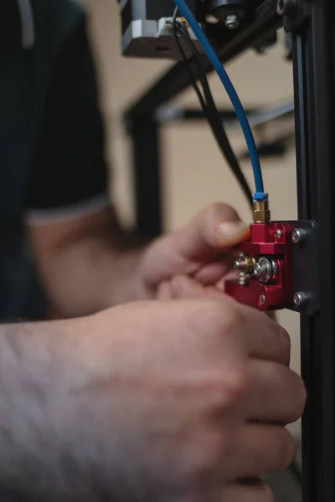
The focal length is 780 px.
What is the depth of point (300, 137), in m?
0.381
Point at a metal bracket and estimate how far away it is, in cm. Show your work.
Position in the image: (306, 266)
Opposite edges: (303, 221), (308, 315)
Size in pixels = sqrt((308 - 303)**2 + (315 - 221)**2) = 94 px
Physical size ~ 4.6 cm
Distance from the camera = focal length * physical size / size in pixels = 780 * 4.6 / 94 = 38.2 cm
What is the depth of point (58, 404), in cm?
38.3
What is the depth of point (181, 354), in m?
0.380
